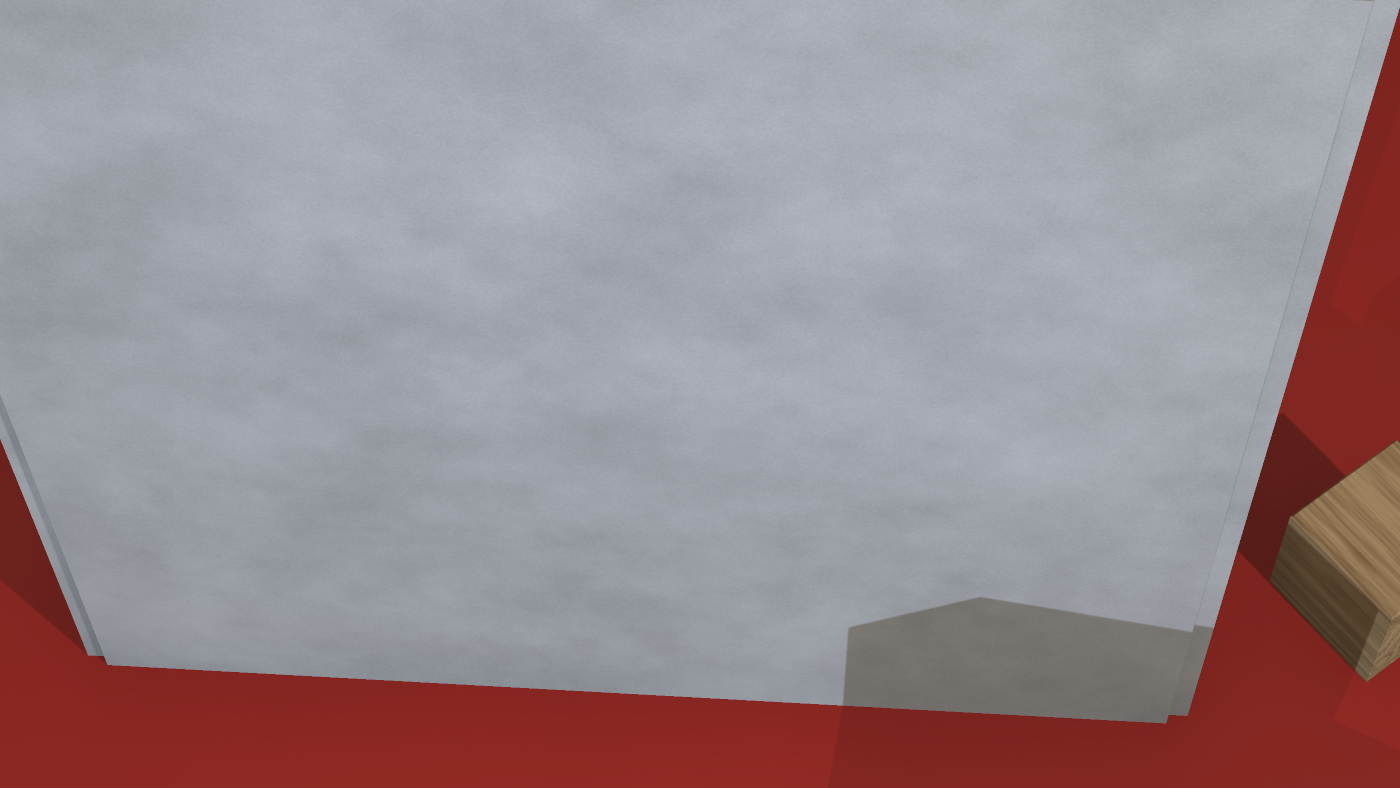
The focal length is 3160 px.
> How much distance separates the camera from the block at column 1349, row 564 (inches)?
About 44.3 inches.
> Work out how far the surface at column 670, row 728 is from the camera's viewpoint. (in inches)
About 45.4 inches.
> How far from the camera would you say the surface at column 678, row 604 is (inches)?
About 43.0 inches.
